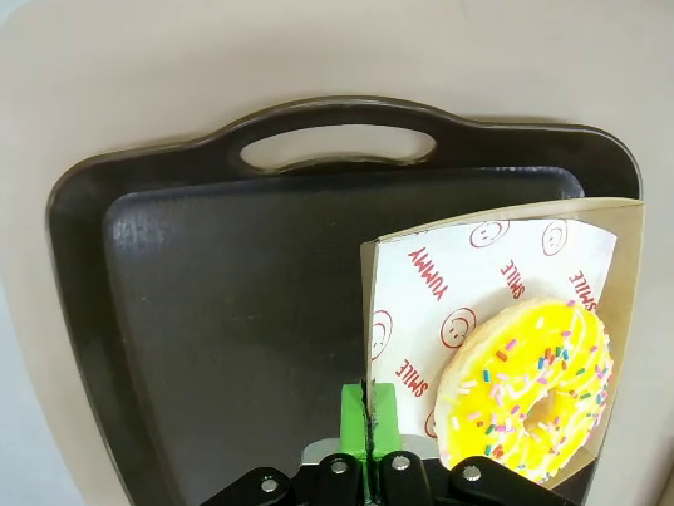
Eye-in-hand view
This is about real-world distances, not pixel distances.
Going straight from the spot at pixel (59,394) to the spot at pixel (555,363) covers 28.6 centimeters.
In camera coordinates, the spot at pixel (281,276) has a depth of 22.1 centimeters.
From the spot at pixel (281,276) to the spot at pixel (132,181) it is 8.7 centimeters.
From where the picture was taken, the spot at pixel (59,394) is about 24.7 centimeters away.
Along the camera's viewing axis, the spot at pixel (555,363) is 17.1 centimeters out.
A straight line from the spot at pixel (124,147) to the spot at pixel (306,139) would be 9.5 centimeters long.
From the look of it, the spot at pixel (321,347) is 22.9 centimeters from the camera.
